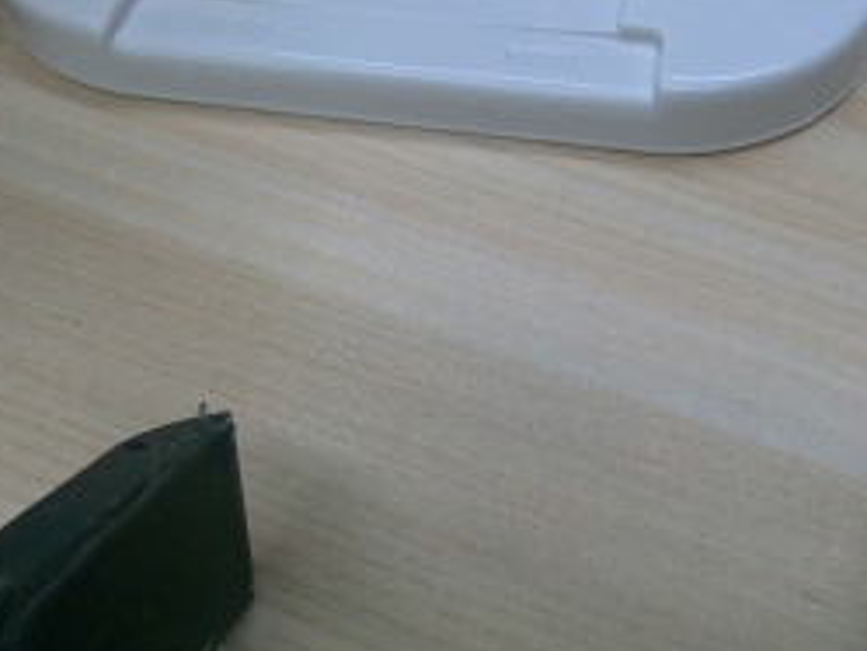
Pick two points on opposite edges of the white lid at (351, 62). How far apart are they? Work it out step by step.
Actual size ≈ 14.4 cm
Endpoints: (50, 62), (861, 62)
Size in the image = 861 - 50 = 811 px
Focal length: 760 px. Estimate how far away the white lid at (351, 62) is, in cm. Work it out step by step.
Depth = focal length · actual size / size in the image = 760 · 14.4 / 811 = 13.5 cm
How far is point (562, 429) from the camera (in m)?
0.107
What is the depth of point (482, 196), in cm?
12.6
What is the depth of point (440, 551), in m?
0.099
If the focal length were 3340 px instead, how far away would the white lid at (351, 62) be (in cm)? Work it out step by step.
Depth = focal length · actual size / size in the image = 3340 · 14.4 / 811 = 59.3 cm
